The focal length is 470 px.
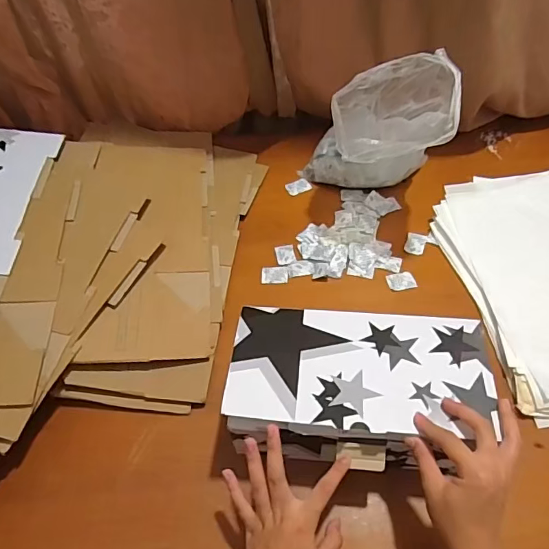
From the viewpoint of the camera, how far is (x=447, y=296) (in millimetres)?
674

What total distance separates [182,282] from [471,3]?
22.39 inches

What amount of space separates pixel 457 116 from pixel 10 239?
0.615 meters

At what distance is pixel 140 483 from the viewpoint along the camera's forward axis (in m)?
0.547

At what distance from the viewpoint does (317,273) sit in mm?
710

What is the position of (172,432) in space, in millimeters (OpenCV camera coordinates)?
(-128, 197, 581)

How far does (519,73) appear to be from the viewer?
0.778 m

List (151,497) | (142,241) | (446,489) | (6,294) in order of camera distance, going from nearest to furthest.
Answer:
(446,489)
(151,497)
(6,294)
(142,241)

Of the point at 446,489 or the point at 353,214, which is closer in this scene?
the point at 446,489

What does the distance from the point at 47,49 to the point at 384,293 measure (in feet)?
2.282

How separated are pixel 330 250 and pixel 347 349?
0.774 ft

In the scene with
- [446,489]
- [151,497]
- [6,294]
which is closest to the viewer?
[446,489]

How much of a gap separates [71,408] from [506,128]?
0.901 metres

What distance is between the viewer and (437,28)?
695mm

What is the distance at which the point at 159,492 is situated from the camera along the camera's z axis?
1.774 feet

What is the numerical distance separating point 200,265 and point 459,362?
0.382m

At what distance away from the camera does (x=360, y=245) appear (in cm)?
73.2

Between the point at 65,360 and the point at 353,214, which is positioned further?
the point at 353,214

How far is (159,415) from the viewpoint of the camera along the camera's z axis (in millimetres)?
592

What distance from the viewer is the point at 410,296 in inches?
26.86

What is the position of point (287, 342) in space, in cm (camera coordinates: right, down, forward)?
(1.5, 7.8, 52.9)

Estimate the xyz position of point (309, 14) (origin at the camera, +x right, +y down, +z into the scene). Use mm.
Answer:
(54, -398, 712)
